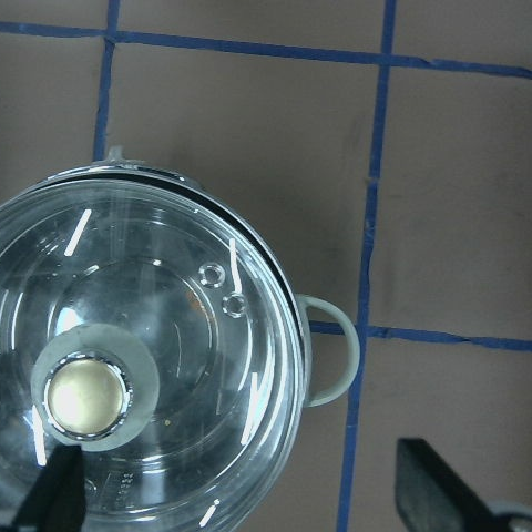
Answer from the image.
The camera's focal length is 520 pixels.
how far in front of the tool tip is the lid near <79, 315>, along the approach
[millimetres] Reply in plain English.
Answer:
The forward offset of the lid near <79, 315> from the gripper's fingertips along the gripper's axis is 235 millimetres.
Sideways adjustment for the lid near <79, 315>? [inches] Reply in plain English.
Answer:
The lateral shift required before the jaws line up with the lid near <79, 315> is 4 inches left.
